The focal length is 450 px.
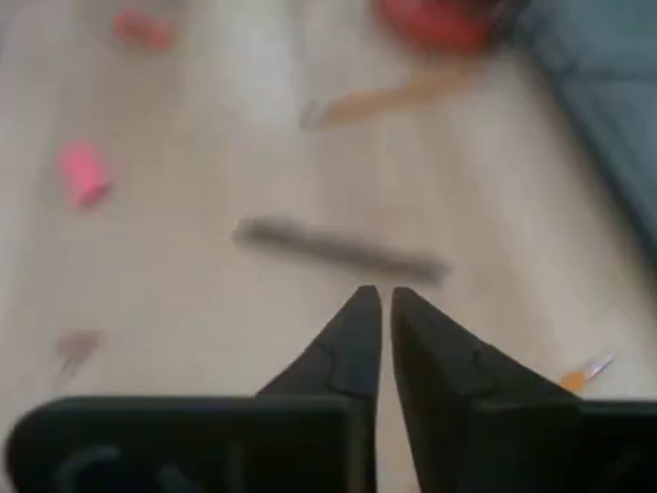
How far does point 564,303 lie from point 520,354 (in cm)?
5.8

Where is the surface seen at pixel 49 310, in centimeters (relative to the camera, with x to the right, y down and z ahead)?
(-16.1, 3.7, 26.0)

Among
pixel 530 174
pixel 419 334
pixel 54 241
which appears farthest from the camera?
pixel 530 174

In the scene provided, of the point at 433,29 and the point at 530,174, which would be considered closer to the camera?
the point at 530,174

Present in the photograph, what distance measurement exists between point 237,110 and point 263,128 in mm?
28

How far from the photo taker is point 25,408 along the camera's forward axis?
0.759ft

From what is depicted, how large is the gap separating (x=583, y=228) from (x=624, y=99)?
2.053 m

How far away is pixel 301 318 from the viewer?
10.96 inches

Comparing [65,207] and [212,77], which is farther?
[212,77]

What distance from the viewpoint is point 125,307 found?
267mm

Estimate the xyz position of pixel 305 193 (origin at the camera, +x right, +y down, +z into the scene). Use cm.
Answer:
(-1.6, -3.9, 32.9)

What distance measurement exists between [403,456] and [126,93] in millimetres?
332

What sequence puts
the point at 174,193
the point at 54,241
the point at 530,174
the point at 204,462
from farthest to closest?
1. the point at 530,174
2. the point at 174,193
3. the point at 54,241
4. the point at 204,462

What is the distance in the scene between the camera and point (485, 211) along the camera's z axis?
345 millimetres

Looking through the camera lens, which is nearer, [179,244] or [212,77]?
[179,244]

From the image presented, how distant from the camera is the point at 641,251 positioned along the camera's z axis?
1.089 ft

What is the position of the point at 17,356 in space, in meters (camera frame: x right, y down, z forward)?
(-0.169, 0.060, 0.244)

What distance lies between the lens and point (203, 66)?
0.385 m

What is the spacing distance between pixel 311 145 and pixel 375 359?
29.9 centimetres

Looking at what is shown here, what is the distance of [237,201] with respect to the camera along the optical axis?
317 millimetres

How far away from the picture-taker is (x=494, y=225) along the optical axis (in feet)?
1.113

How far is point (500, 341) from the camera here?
0.948ft

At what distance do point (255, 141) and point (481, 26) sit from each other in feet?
0.855
